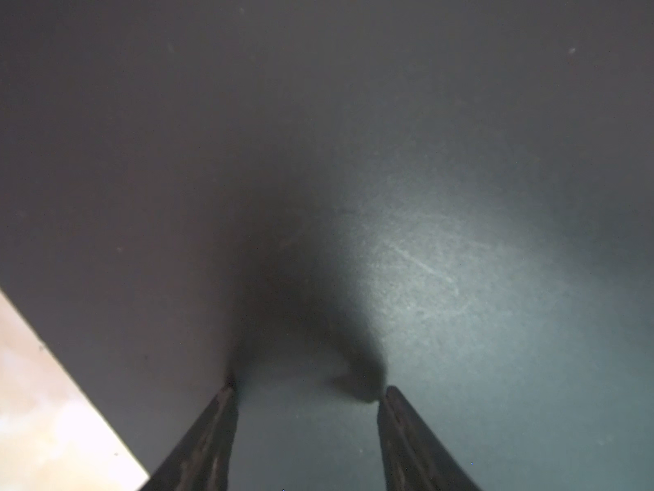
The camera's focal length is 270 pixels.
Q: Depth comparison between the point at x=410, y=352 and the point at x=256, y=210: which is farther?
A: point at x=410, y=352
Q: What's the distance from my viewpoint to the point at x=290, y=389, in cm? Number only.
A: 9.6
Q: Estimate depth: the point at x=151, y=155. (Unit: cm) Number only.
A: 6.7
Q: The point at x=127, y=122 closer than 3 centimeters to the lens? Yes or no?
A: no
